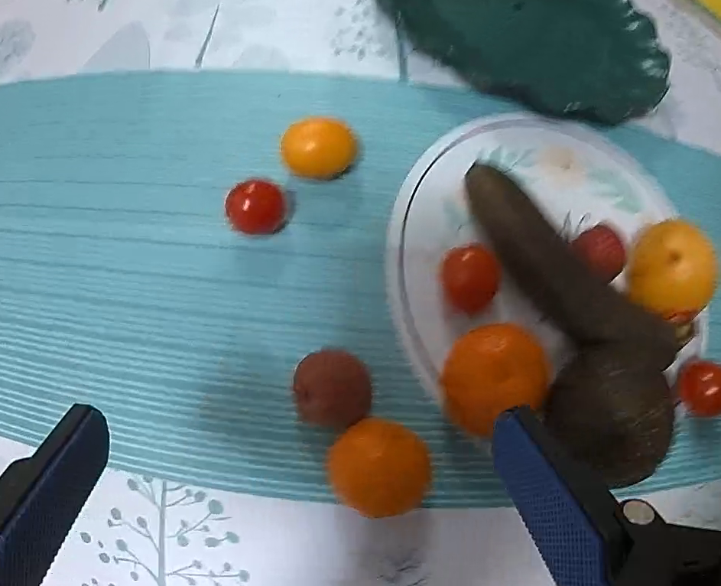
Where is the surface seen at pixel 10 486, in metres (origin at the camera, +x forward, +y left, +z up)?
(0.066, 0.065, -0.038)

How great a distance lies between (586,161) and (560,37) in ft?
0.365

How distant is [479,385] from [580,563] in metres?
0.104

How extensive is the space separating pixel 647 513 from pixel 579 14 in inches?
14.68

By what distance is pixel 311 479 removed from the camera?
18.7cm

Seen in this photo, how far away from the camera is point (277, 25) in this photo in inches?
10.69

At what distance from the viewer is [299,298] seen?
212 mm

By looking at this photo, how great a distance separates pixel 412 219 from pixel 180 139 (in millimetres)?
132

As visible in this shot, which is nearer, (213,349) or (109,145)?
(213,349)

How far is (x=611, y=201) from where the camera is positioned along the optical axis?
25.0cm

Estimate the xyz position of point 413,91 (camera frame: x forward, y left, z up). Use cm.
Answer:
(26.1, -3.4, 11.9)

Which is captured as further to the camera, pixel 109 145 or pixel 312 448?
pixel 109 145

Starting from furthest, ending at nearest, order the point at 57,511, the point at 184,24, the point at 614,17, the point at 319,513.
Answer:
the point at 614,17
the point at 184,24
the point at 319,513
the point at 57,511

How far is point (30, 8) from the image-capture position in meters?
0.272

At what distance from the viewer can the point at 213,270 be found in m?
0.212

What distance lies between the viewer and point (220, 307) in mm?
207

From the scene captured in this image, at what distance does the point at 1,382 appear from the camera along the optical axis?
0.181 metres

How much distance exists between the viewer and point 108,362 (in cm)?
19.2

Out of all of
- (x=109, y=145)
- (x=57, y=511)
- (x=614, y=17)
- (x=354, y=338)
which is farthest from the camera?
(x=614, y=17)

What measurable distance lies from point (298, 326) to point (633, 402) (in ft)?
0.474

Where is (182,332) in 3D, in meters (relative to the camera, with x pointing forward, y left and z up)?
(0.201, 0.080, -0.018)

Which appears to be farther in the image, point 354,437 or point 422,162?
point 422,162

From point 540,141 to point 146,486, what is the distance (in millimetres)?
278
